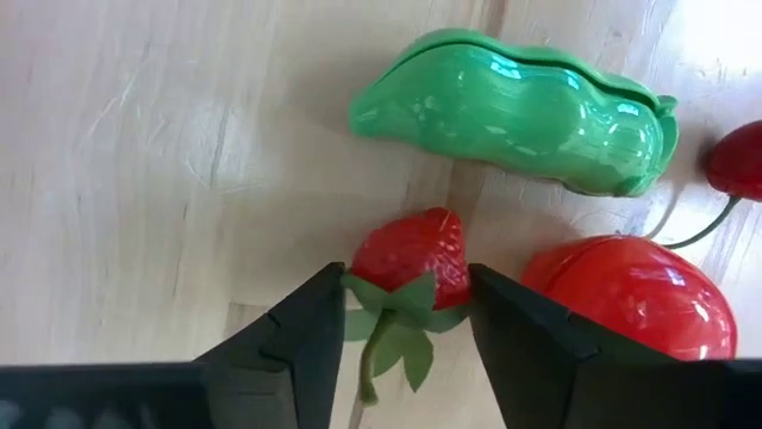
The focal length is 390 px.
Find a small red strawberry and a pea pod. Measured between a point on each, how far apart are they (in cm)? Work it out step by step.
Small red strawberry: pixel (406, 279), depth ≈ 9.4 cm
Pea pod: pixel (512, 106), depth ≈ 8.7 cm
Offset in the image plane ≈ 4.7 cm
Depth offset = 9.4 - 8.7 = 0.7 cm
Straight-line distance = √(offset in the image plane² + depth offset²) = √(4.7² + 0.7²) = 4.8 cm
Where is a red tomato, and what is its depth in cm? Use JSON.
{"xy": [623, 281], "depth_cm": 9.6}
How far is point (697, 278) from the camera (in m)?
0.097
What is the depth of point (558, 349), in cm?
6.3
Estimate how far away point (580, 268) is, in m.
0.102
